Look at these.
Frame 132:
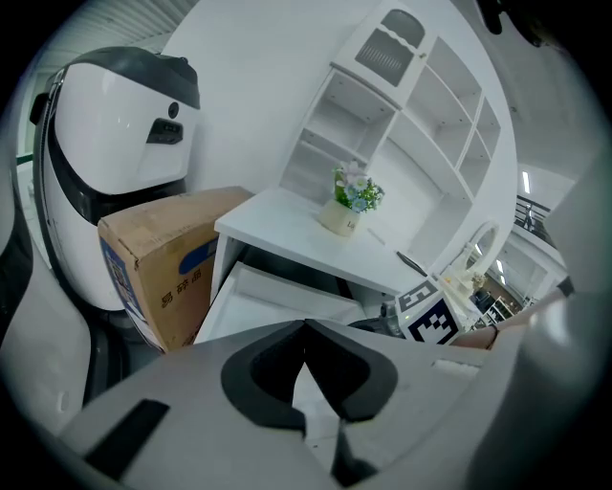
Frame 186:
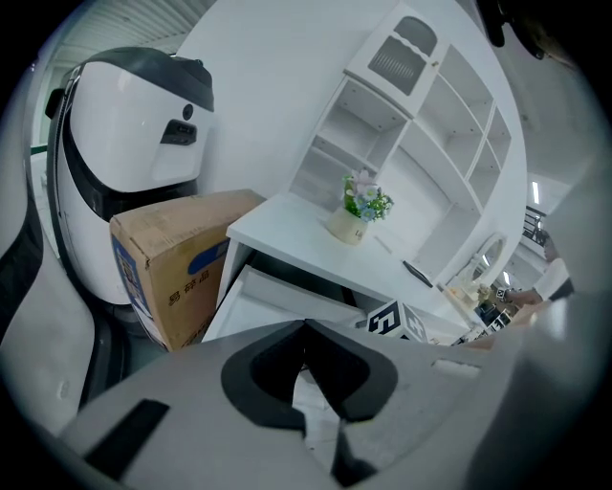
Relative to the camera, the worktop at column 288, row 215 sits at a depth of three hundred fifty-four millimetres.
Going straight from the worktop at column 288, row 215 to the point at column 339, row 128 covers five hundred seventy-seven millimetres.
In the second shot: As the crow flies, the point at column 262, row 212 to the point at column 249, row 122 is six hundred forty millimetres.
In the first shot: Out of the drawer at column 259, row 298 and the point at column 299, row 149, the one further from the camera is the point at column 299, row 149.
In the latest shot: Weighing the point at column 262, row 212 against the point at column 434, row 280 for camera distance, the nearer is the point at column 262, row 212.
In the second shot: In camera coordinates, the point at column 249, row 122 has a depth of five hundred sixty-two millimetres.
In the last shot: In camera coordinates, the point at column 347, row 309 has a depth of three hundred fifty-one millimetres.
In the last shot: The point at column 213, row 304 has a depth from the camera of four hundred ninety-five millimetres.
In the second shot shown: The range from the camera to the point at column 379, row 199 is three hundred forty-one millimetres.
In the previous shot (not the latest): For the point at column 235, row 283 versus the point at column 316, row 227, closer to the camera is the point at column 235, row 283.
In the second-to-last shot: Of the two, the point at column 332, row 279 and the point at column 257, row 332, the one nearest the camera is the point at column 257, row 332.
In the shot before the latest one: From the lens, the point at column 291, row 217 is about three hundred thirty-six millimetres away.
